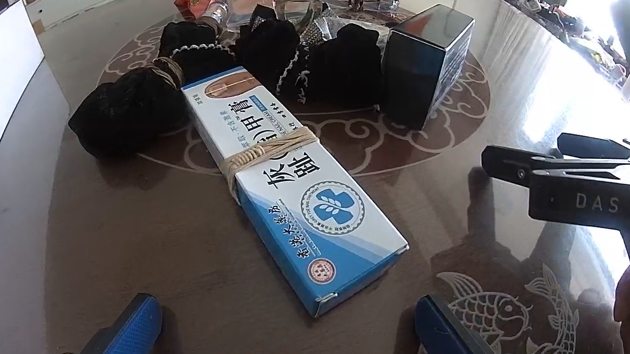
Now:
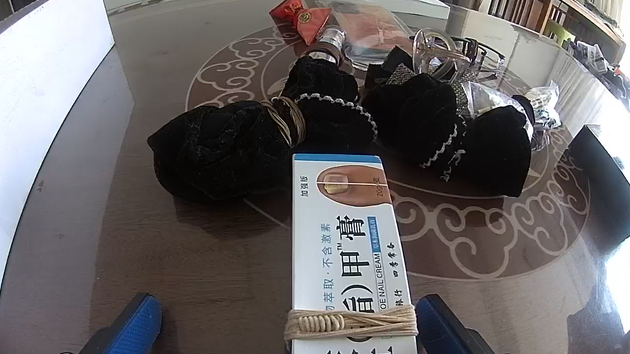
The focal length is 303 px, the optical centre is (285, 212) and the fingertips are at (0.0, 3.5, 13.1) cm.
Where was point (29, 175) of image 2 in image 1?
out of view
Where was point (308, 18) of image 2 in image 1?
[198, 0]
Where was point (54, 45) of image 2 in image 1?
out of view
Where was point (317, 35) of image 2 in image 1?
[203, 13]
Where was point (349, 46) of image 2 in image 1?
[230, 16]
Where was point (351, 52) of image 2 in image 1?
[231, 20]
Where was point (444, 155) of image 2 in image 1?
[288, 78]
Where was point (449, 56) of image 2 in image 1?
[303, 0]
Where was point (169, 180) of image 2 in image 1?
[93, 145]
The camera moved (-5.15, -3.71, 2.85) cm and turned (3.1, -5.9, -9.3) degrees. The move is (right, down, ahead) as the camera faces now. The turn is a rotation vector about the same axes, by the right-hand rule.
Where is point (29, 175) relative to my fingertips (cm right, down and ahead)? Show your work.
In image 1: out of view, so can't triangulate
Depth ≈ 15.3 cm
Right of the camera ≈ -17.8 cm
Down from the camera ≈ -2.6 cm
Offset = (right, down, depth) − fingertips = (-17.8, -2.6, 15.3) − (0.0, 3.5, 13.1) = (-17.8, -6.1, 2.2) cm
Between the fingers? no
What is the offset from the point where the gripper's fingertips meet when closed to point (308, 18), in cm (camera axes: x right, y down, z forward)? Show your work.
In image 1: (198, 0)
Lens distortion: too large to triangulate
Depth ≈ 24.9 cm
Right of the camera ≈ 2.2 cm
Down from the camera ≈ -18.8 cm
Offset = (right, down, depth) − fingertips = (2.2, -18.8, 24.9) − (0.0, 3.5, 13.1) = (2.2, -22.3, 11.8) cm
Between the fingers? no
